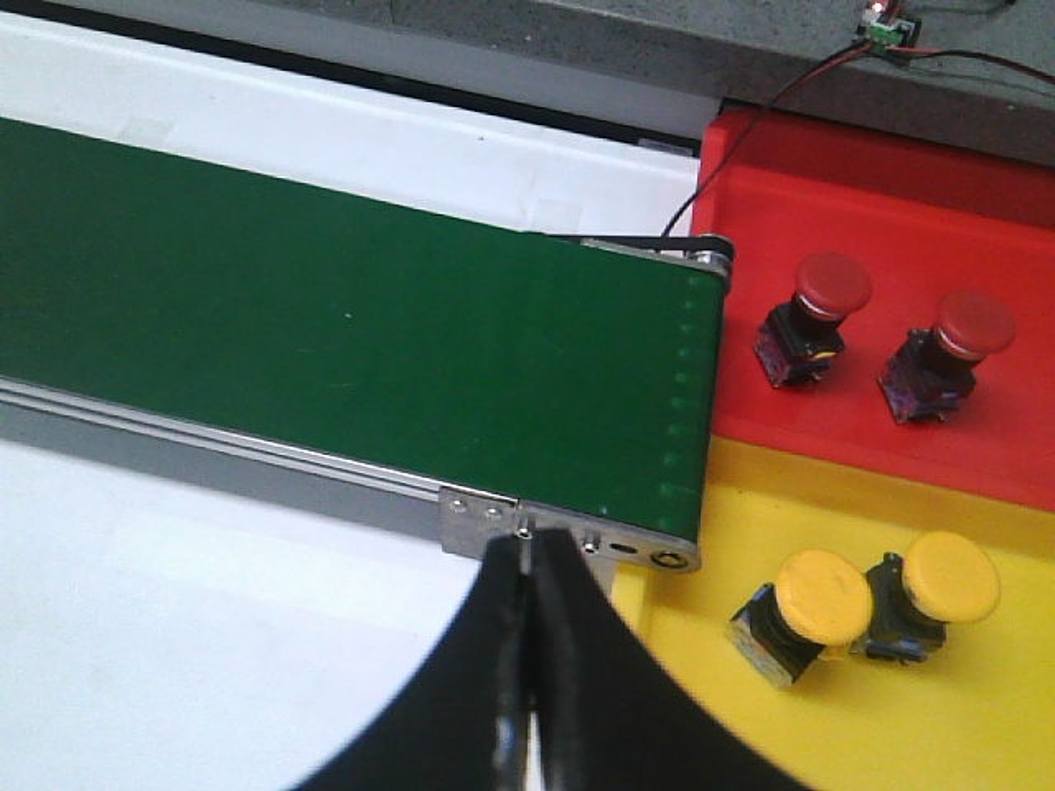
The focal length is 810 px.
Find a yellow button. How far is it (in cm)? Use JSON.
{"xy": [950, 577], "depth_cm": 32.7}
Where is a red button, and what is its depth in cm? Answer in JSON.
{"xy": [833, 284], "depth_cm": 40.7}
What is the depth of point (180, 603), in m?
0.380
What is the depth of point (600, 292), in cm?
40.6
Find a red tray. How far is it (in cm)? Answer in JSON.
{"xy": [940, 221], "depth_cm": 54.3}
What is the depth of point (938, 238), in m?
0.536
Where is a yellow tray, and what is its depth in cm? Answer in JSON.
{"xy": [965, 717], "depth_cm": 37.1}
